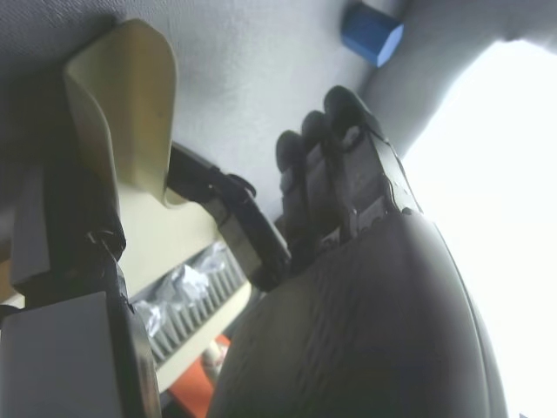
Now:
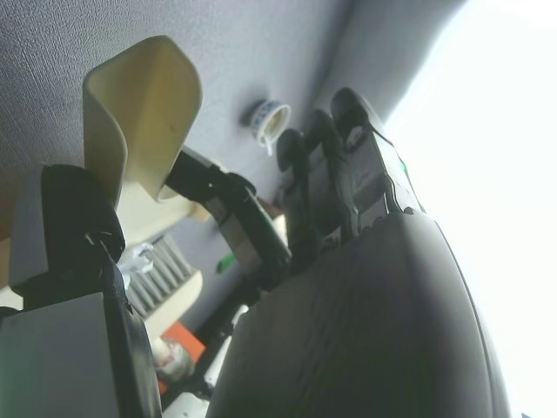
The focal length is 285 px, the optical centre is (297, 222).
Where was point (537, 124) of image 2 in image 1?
[536, 155]
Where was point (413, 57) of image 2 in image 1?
[431, 103]
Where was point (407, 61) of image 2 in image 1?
[426, 106]
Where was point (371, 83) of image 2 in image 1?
[394, 122]
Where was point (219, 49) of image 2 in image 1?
[292, 105]
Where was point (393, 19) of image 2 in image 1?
[414, 74]
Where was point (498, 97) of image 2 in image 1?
[502, 134]
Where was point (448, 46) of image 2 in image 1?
[459, 95]
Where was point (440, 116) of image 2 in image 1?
[454, 149]
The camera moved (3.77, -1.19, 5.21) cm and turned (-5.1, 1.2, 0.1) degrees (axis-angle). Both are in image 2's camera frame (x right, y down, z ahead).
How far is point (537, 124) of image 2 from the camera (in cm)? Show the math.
In image 1: (536, 155)
Lens distortion: small
With the camera's turn undone = (536, 155) rotated by (5.1, -1.2, -0.1) degrees = (532, 129)
Disparity in x = 532 - 537 = -5 px, too small to triangulate
Estimated depth ≈ 26.3 cm
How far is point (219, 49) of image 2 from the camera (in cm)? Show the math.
In image 1: (292, 105)
Lens distortion: small
With the camera's turn undone = (292, 105) rotated by (5.1, -1.2, -0.1) degrees = (285, 74)
Disparity in x = 285 - 219 = 66 px
Pixels from centre = 285 - 297 = -12 px
Depth = (focal length × move right - pixels from centre × move ahead) / disparity = (285 × 3.77 - (-12) × 5.21) / 66 = (1074.45 - (-62.52)) / 66 = 1136.97 / 66 = 17.2 cm
